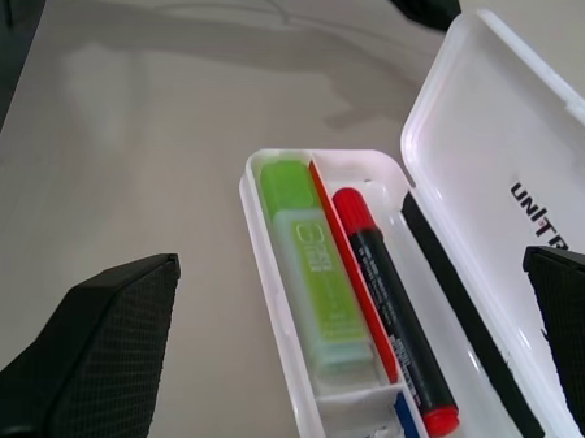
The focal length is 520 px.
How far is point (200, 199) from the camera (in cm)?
26.1
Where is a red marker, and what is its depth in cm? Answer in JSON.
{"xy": [393, 312], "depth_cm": 21.8}
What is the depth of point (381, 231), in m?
0.254
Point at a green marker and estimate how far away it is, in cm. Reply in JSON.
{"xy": [315, 264], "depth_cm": 22.6}
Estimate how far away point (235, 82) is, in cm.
34.2
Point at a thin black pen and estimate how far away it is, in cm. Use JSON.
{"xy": [469, 317], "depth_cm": 23.7}
